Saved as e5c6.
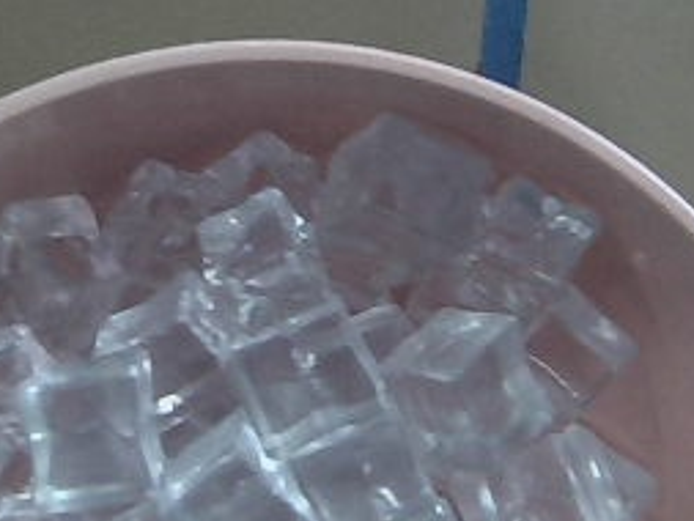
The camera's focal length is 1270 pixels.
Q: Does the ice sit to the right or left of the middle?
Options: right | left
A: left
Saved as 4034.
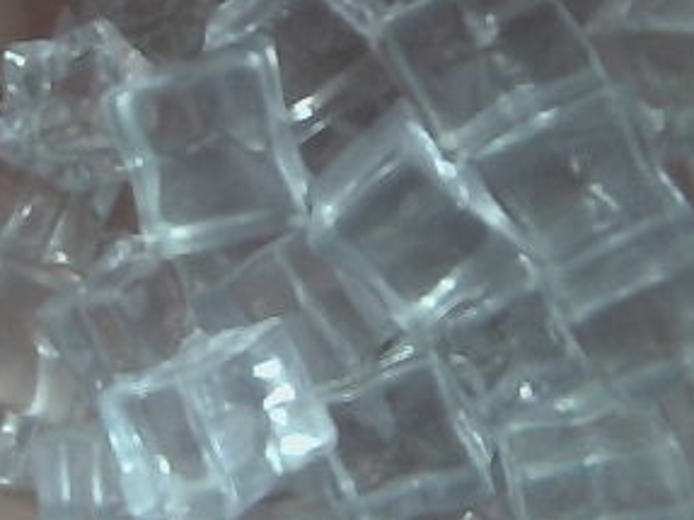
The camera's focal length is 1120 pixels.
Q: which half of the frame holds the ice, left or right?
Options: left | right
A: left
